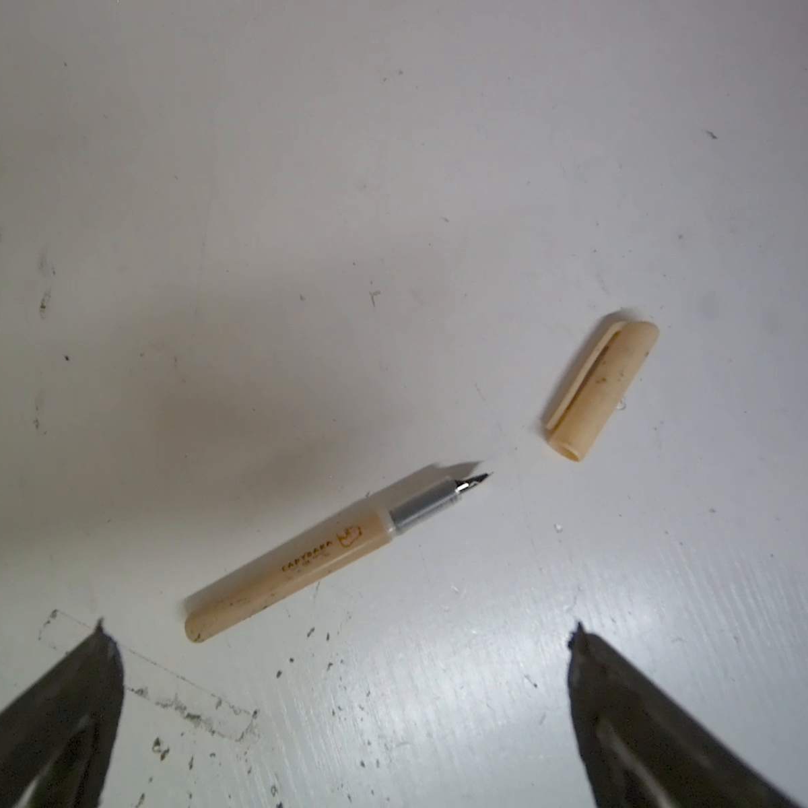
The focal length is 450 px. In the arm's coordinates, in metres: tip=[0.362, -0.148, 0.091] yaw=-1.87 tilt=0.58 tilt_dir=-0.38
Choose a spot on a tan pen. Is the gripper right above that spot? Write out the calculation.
Tan pen: at (306, 562)
Going straight down, the gripper lands at: (332, 575)
Gap right in the image ≈ -0.010 m
Gap up in the image ≈ 0.005 m
Image right, in the arm's axes = (cos(yaw), sin(yaw)) = (cos(-1.87), sin(-1.87)) = (-0.295, -0.956)
Image up, in the arm's axes = (-sin(yaw), cos(yaw)) = (0.956, -0.295)
Move = gap right × image right + gap up × image up = -0.010 × (-0.295, -0.956) + 0.005 × (0.956, -0.295) = (0.008, 0.008) m
Target = tip + move = (0.362, -0.148) + (0.008, 0.008) = (0.370, -0.140) m
Distance to move = √(0.008² + 0.008²) = 0.011 m
Lined up (within 0.02 m)? 0.011 < 0.02, so yes
